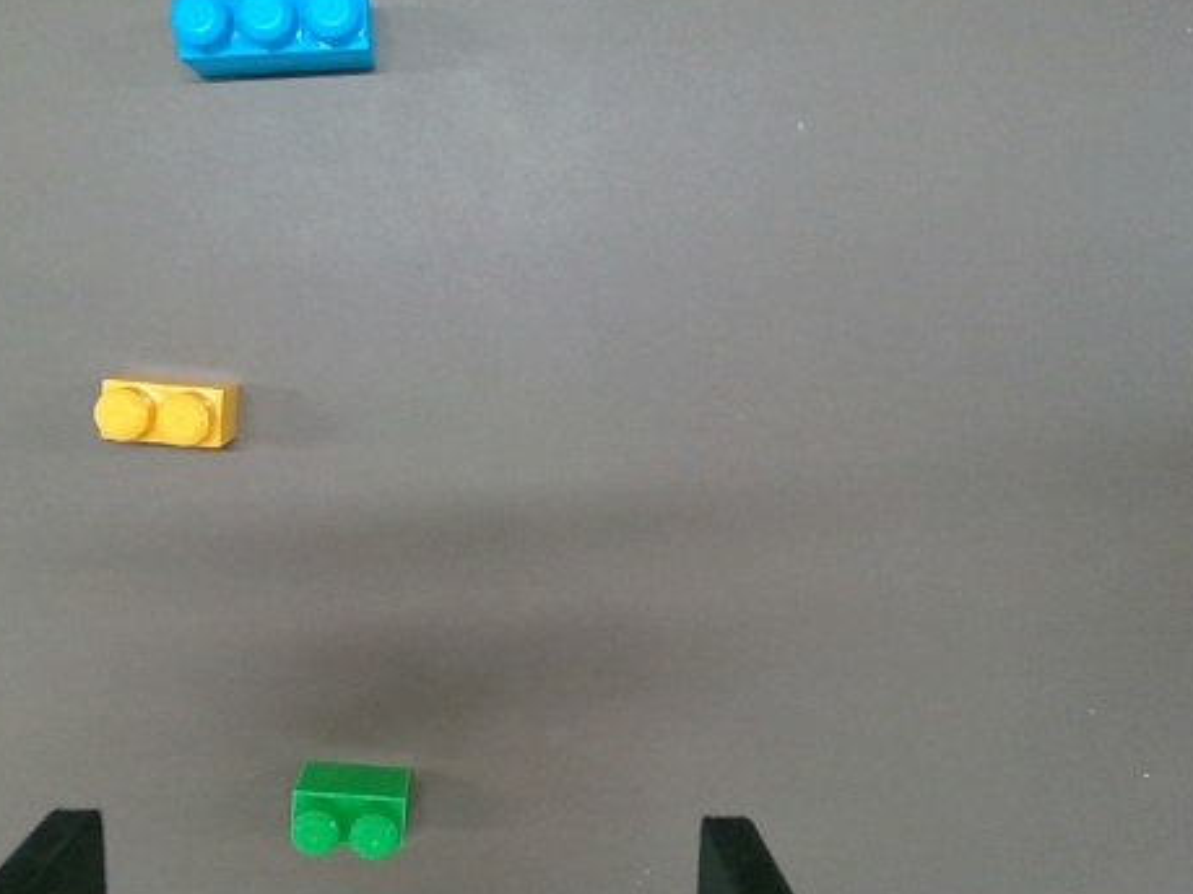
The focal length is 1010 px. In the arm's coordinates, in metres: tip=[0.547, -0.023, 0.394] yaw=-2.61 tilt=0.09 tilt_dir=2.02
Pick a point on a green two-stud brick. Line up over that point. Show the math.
Green two-stud brick: pixel (352, 806)
Spot straight below the gripper: (457, 440)
Error right in the picture ≈ -0.062 m
Error up in the picture ≈ -0.199 m
Picture right, in the arm's axes = (cos(yaw), sin(yaw)) = (cos(-2.61), sin(-2.61)) = (-0.862, -0.507)
Picture up, in the arm's axes = (-sin(yaw), cos(yaw)) = (0.507, -0.862)
Move = error right × picture right + error up × picture up = -0.062 × (-0.862, -0.507) + (-0.199) × (0.507, -0.862) = (-0.047, 0.203) m
New position = tip + move = (0.547, -0.023) + (-0.047, 0.203) = (0.500, 0.180) m
Distance to move = √((-0.047)² + 0.203²) = 0.208 m
Lined up before moving (within 0.02 m)? 0.208 ≥ 0.02, so no
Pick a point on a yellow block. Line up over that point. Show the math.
Yellow block: pixel (165, 414)
Spot straight below the gripper: (457, 440)
Error right in the picture ≈ -0.147 m
Error up in the picture ≈ 0.023 m
Picture right, in the arm's axes = (cos(yaw), sin(yaw)) = (cos(-2.61), sin(-2.61)) = (-0.862, -0.507)
Picture up, in the arm's axes = (-sin(yaw), cos(yaw)) = (0.507, -0.862)
Move = error right × picture right + error up × picture up = -0.147 × (-0.862, -0.507) + 0.023 × (0.507, -0.862) = (0.138, 0.055) m
New position = tip + move = (0.547, -0.023) + (0.138, 0.055) = (0.685, 0.032) m
Distance to move = √(0.138² + 0.055²) = 0.149 m
Lined up before moving (within 0.02 m)? 0.149 ≥ 0.02, so no
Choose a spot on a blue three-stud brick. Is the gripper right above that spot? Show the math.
Blue three-stud brick: pixel (274, 27)
Spot straight below the gripper: (457, 440)
Error right in the picture ≈ -0.083 m
Error up in the picture ≈ 0.209 m
Picture right, in the arm's axes = (cos(yaw), sin(yaw)) = (cos(-2.61), sin(-2.61)) = (-0.862, -0.507)
Picture up, in the arm's axes = (-sin(yaw), cos(yaw)) = (0.507, -0.862)
Move = error right × picture right + error up × picture up = -0.083 × (-0.862, -0.507) + 0.209 × (0.507, -0.862) = (0.178, -0.138) m
New position = tip + move = (0.547, -0.023) + (0.178, -0.138) = (0.725, -0.161) m
Distance to move = √(0.178² + (-0.138)²) = 0.225 m
Lined up (within 0.02 m)? 0.225 ≥ 0.02, so no
